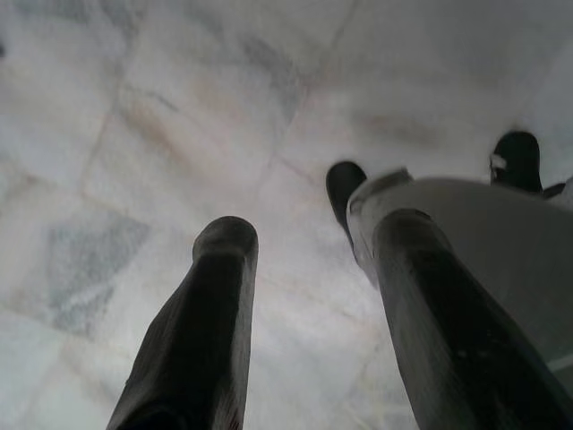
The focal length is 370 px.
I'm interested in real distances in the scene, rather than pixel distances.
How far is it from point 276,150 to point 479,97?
1.047 ft

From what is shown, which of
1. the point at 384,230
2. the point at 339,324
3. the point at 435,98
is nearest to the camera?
the point at 384,230

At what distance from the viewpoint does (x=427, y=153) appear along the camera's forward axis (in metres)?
0.564

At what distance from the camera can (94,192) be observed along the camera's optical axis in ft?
1.912

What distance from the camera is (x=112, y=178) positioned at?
579mm

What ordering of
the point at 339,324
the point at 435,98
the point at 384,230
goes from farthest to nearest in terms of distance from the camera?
the point at 339,324 → the point at 435,98 → the point at 384,230

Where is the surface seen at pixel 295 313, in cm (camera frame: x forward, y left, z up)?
(60.8, -0.9, -16.8)

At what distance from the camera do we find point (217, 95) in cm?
55.5

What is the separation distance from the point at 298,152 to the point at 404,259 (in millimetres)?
498

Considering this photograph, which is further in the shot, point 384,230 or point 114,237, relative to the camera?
point 114,237

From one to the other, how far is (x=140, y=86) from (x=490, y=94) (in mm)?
532

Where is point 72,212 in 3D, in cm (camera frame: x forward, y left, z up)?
(58.9, 35.2, 0.0)

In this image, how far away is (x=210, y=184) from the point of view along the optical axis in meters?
0.578

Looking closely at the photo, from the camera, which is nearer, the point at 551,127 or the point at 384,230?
the point at 384,230

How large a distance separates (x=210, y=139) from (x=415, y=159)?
0.321 metres

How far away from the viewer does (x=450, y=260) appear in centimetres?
7.5

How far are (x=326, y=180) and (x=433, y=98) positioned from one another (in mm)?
204

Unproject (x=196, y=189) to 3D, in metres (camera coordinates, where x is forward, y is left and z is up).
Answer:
(0.579, 0.148, 0.037)

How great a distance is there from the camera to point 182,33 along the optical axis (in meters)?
0.540

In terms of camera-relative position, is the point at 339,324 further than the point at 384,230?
Yes

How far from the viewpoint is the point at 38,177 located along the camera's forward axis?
0.580 m

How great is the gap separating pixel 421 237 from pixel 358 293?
0.538 m

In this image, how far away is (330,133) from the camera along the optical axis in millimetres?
562
